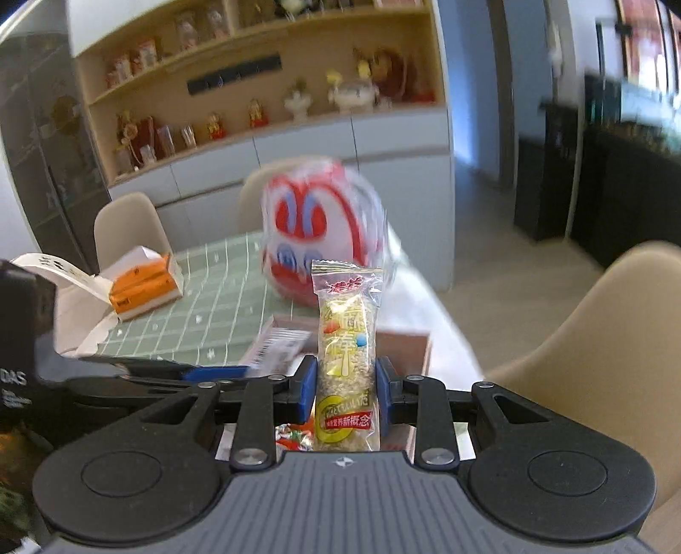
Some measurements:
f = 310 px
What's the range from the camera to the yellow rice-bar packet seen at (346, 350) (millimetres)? about 131 millimetres
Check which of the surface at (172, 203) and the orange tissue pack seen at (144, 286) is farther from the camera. the surface at (172, 203)
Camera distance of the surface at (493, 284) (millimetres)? about 1681 millimetres
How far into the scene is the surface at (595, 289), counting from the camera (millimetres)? about 443 millimetres
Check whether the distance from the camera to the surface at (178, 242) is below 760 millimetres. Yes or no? no
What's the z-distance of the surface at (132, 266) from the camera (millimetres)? about 540 millimetres
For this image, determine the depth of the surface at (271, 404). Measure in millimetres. about 78 millimetres
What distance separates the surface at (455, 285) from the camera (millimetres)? about 1729 millimetres
